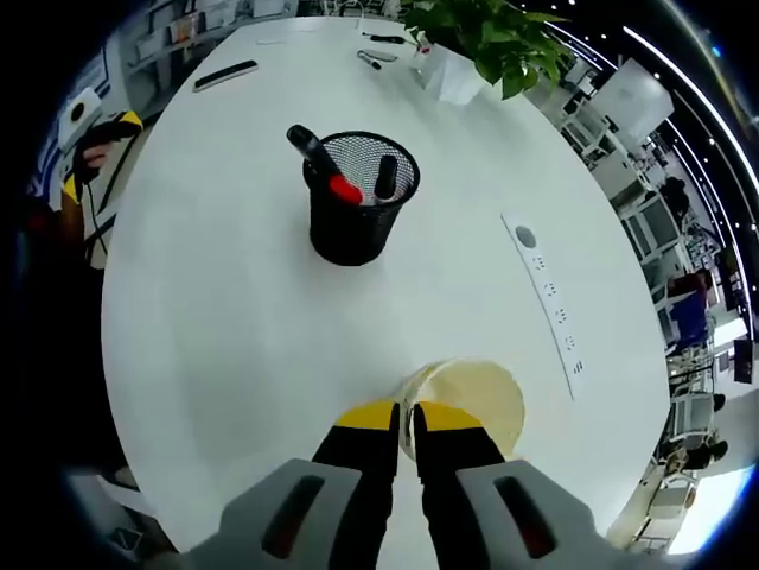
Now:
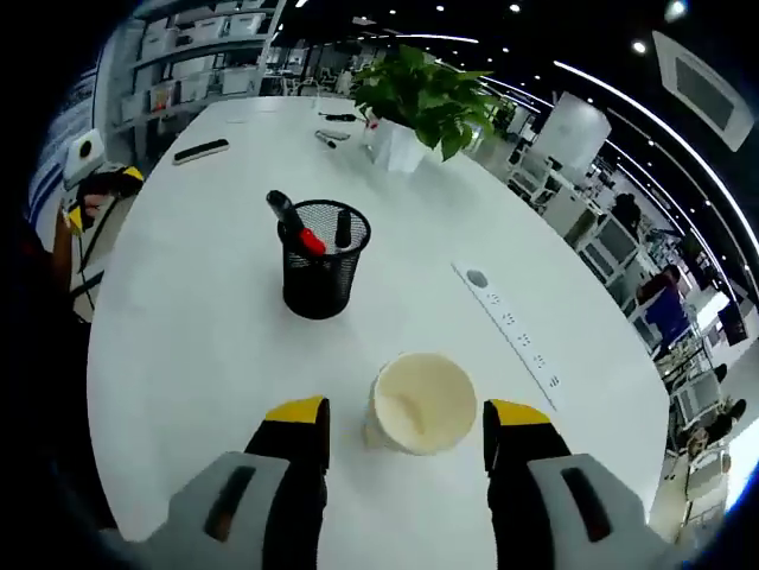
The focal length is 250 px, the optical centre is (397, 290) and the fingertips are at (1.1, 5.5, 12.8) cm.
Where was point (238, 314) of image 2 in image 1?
[260, 259]
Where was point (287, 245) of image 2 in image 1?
[314, 190]
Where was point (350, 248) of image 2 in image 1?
[393, 199]
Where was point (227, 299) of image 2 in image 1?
[247, 243]
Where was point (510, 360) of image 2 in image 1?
[543, 337]
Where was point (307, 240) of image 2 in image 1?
[339, 187]
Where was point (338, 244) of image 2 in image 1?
[378, 193]
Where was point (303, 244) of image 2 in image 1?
[333, 192]
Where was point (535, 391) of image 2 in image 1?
[559, 375]
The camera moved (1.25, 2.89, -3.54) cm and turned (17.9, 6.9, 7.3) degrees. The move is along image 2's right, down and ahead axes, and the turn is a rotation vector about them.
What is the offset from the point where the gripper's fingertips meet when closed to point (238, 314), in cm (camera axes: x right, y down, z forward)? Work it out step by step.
Same point in image 1: (260, 259)
Lens distortion: too large to triangulate
Depth by eye ≈ 23.1 cm
Right of the camera ≈ -17.2 cm
Down from the camera ≈ 2.5 cm
Offset = (right, down, depth) - fingertips = (-17.2, 2.5, 23.1) - (1.1, 5.5, 12.8) = (-18.3, -3.0, 10.3) cm
Between the fingers? no
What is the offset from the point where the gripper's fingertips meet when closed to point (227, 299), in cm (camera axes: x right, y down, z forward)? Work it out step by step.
Same point in image 1: (247, 243)
Lens distortion: too large to triangulate
Depth by eye ≈ 23.5 cm
Right of the camera ≈ -19.3 cm
Down from the camera ≈ 1.0 cm
Offset = (right, down, depth) - fingertips = (-19.3, 1.0, 23.5) - (1.1, 5.5, 12.8) = (-20.4, -4.5, 10.7) cm
Between the fingers? no
